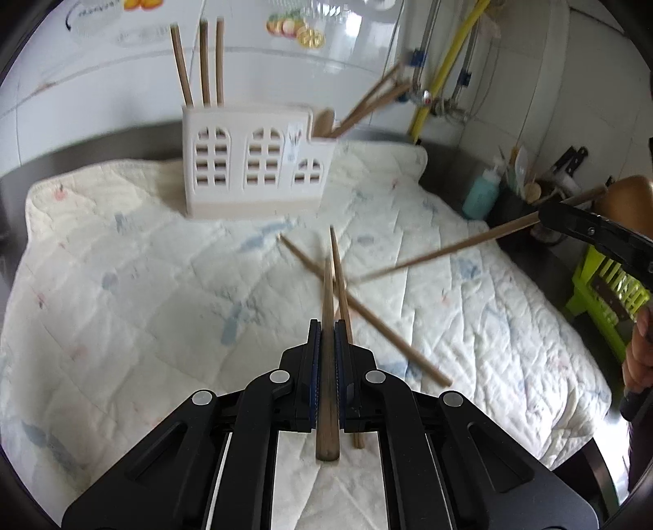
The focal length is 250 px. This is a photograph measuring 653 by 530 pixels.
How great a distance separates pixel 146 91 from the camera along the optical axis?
0.214 metres

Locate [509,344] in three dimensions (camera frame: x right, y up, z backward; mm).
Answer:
(212, -95, -228)

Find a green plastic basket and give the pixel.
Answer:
[596,314]

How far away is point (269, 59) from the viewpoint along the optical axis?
272mm

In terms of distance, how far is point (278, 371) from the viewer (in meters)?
0.082

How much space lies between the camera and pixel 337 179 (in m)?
0.437

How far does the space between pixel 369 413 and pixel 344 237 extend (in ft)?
0.863

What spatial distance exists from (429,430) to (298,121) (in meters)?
0.293

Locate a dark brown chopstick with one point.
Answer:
(327,367)

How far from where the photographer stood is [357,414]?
0.067 m

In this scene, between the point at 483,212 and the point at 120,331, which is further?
the point at 483,212

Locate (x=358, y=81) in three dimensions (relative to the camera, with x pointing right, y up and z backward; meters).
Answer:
(0.052, 0.323, -0.358)

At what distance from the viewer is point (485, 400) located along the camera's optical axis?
0.173 m

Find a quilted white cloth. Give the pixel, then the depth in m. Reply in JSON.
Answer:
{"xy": [135, 285], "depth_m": 0.187}

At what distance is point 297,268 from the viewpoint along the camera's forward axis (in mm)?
257

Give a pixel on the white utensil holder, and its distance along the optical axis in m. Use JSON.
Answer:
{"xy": [253, 163], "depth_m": 0.266}

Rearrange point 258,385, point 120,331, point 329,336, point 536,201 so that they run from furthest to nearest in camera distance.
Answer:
point 536,201, point 120,331, point 329,336, point 258,385

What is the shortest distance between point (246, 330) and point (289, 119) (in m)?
0.222

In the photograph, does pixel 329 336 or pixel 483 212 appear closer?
pixel 329 336

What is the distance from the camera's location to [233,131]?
230 millimetres

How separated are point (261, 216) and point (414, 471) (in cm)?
31.4
